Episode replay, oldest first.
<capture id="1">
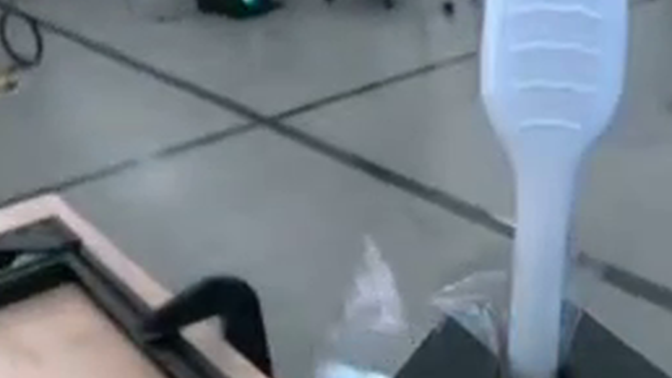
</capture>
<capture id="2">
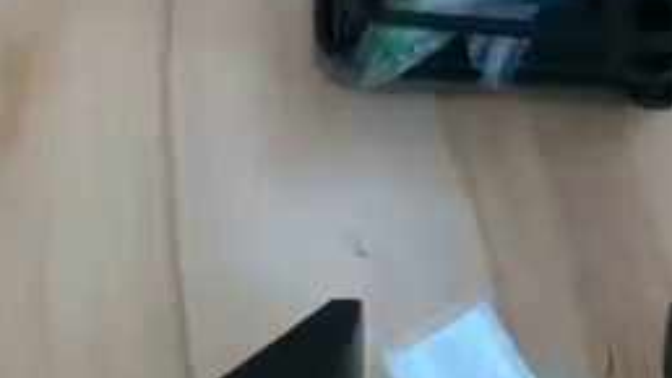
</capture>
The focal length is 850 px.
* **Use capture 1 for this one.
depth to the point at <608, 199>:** 8 feet
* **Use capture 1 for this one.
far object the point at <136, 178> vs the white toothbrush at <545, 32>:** the point at <136, 178>
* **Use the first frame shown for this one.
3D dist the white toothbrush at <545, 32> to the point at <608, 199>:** 8 feet
